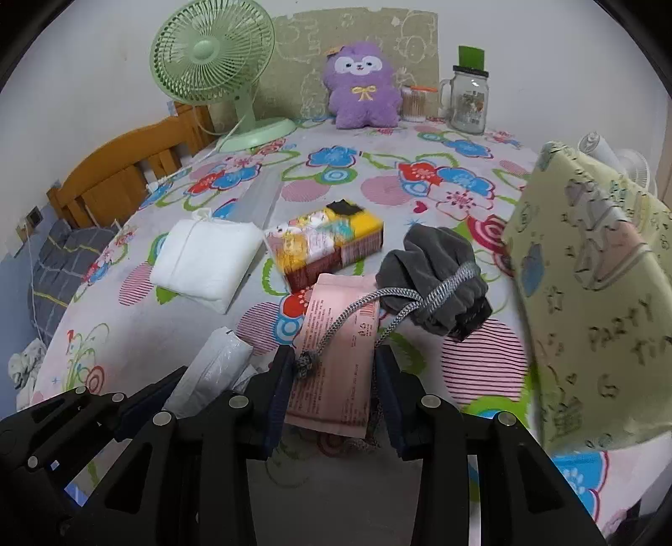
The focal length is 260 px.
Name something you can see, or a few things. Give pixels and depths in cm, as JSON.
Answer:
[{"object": "flat pink packet", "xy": [332, 402], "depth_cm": 11.3}, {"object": "grey drawstring pouch", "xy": [437, 269], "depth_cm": 12.6}]

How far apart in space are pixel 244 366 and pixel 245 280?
0.08 metres

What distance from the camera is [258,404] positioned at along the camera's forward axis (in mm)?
78

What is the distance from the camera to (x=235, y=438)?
0.06 metres

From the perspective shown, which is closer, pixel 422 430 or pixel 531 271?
pixel 422 430

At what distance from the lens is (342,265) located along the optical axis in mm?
175

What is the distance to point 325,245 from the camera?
161 millimetres

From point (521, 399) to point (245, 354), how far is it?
0.15 m

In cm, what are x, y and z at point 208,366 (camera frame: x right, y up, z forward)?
(-6.1, -3.8, 11.1)

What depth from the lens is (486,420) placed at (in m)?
0.07

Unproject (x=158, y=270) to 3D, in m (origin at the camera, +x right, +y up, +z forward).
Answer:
(-0.143, 0.014, 0.176)

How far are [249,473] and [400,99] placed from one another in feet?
1.89

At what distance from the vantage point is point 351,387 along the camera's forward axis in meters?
0.11

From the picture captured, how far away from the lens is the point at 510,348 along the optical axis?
0.13 metres

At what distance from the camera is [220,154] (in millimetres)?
423

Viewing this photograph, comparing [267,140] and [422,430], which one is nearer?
[422,430]

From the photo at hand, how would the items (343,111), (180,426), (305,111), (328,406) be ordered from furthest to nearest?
(305,111)
(343,111)
(328,406)
(180,426)

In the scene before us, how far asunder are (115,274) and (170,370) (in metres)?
0.17
